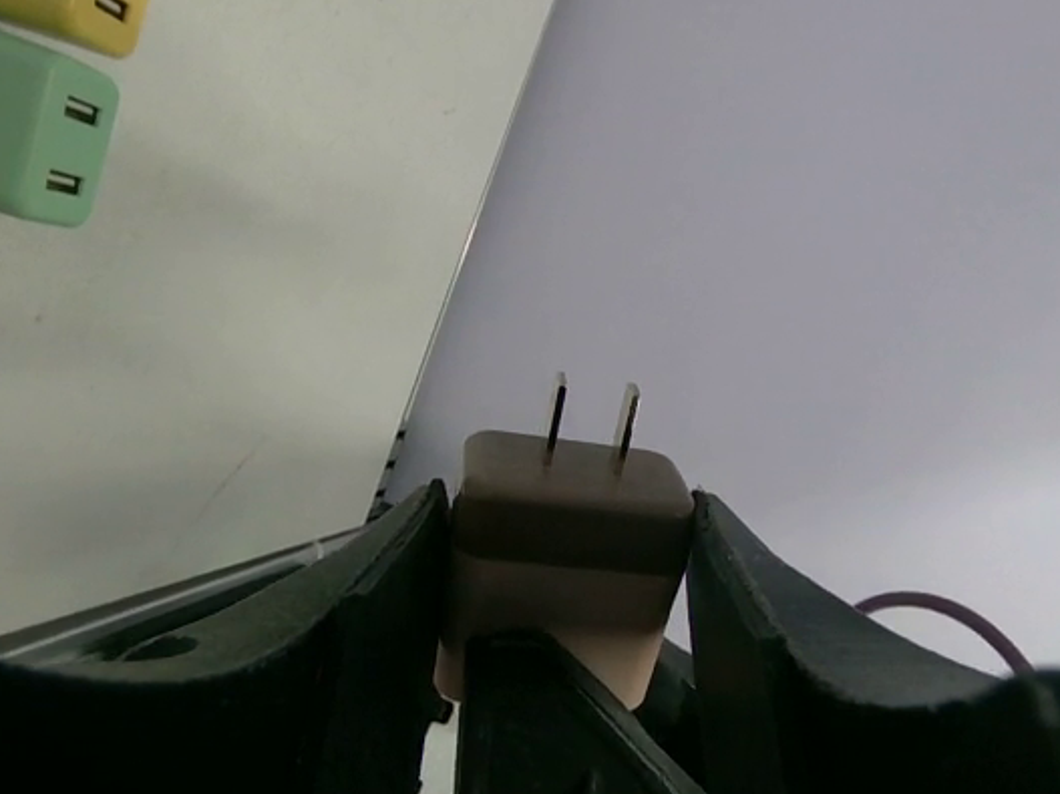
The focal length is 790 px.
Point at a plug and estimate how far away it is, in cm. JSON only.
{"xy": [39, 109], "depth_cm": 18.0}
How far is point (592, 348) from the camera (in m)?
0.752
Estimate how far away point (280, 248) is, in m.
0.420
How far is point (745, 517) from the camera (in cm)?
73.4
